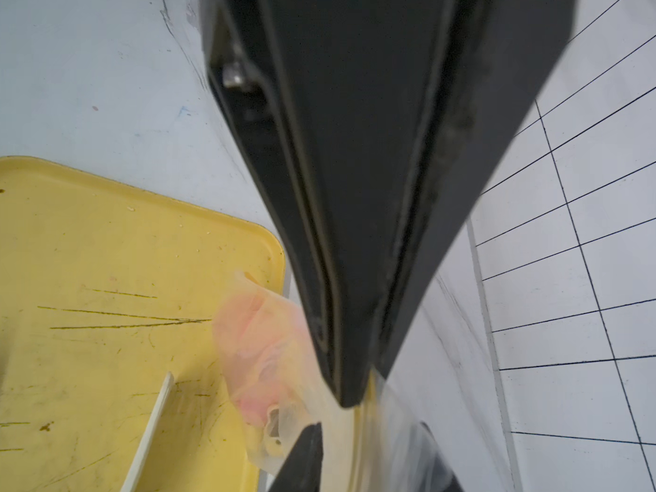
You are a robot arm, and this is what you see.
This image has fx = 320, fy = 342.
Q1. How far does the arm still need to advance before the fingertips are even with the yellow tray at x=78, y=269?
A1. around 13.8 centimetres

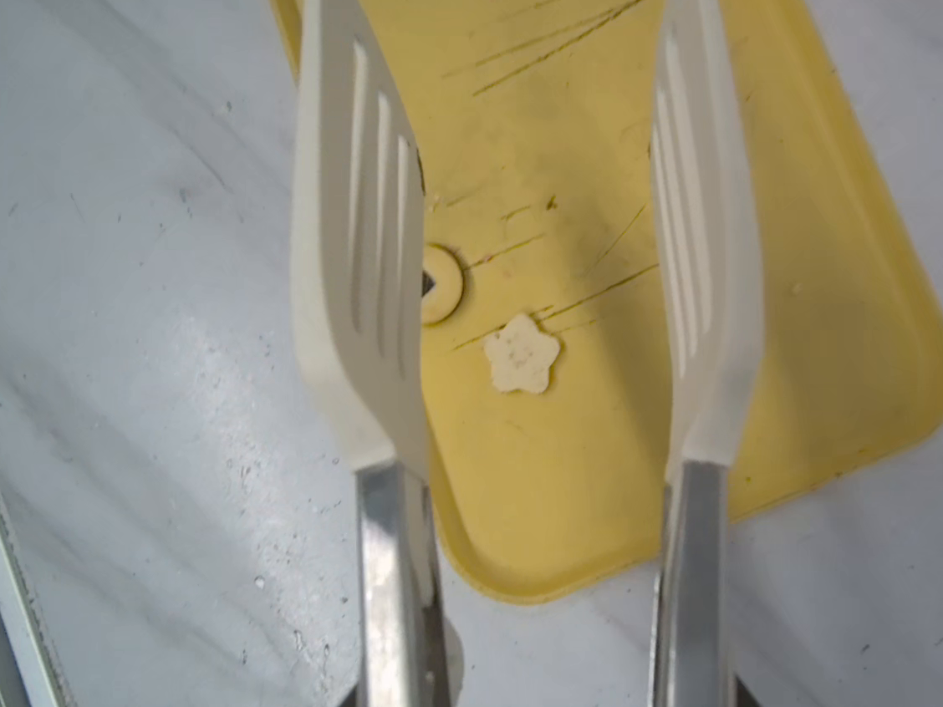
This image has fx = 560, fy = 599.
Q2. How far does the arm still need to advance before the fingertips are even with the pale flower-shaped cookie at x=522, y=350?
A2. around 14.4 centimetres

